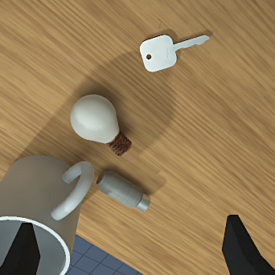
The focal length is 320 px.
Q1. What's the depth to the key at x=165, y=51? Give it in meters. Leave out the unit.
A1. 0.244

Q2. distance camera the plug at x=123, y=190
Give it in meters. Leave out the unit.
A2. 0.289

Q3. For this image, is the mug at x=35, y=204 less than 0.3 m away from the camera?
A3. yep

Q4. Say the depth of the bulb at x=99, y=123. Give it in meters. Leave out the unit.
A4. 0.238

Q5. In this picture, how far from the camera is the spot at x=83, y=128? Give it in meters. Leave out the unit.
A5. 0.239

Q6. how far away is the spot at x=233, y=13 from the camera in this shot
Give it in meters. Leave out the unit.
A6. 0.235

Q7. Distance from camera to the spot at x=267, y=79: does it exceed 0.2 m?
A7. yep

